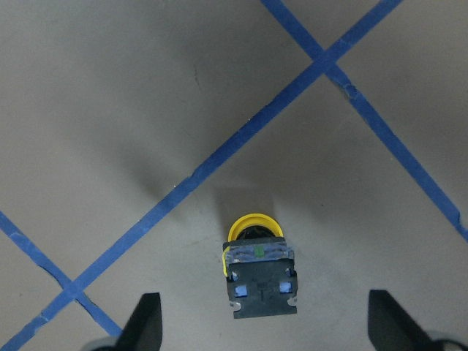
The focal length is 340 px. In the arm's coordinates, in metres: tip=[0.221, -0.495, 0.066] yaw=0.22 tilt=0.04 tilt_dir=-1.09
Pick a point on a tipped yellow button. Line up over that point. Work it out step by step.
Tipped yellow button: pixel (257, 267)
Going straight down, the gripper lands at: (260, 287)
Error right in the picture ~ -0.002 m
Error up in the picture ~ 0.012 m
Picture right, in the arm's axes = (cos(yaw), sin(yaw)) = (cos(0.22), sin(0.22)) = (0.976, 0.218)
Picture up, in the arm's axes = (-sin(yaw), cos(yaw)) = (-0.218, 0.976)
Move = error right * picture right + error up * picture up = -0.002 * (0.976, 0.218) + 0.012 * (-0.218, 0.976) = (-0.005, 0.011) m
New position = tip + move = (0.221, -0.495) + (-0.005, 0.011) = (0.216, -0.484) m
Length of the move = sqrt((-0.005)**2 + 0.011**2) = 0.012 m
Lined up already (within 0.02 m)? 0.012 < 0.02, so yes
